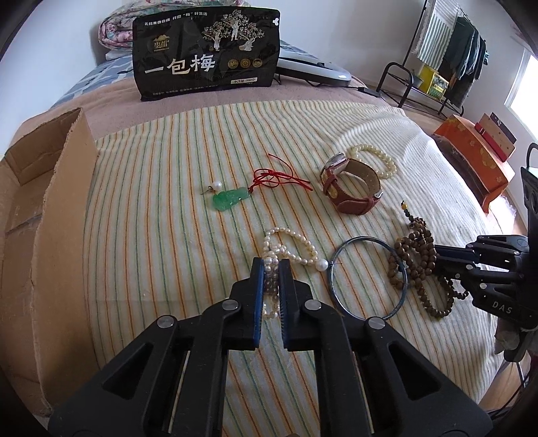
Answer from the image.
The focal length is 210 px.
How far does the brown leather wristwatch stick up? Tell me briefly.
It stands 0.8 inches high.

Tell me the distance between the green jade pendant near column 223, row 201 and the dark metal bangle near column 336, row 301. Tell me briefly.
Close to 4.3 inches.

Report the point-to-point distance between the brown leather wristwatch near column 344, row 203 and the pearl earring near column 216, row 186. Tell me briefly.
Close to 4.1 inches.

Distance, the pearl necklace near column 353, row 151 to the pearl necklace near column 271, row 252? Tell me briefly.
Best guess: 6.3 inches.

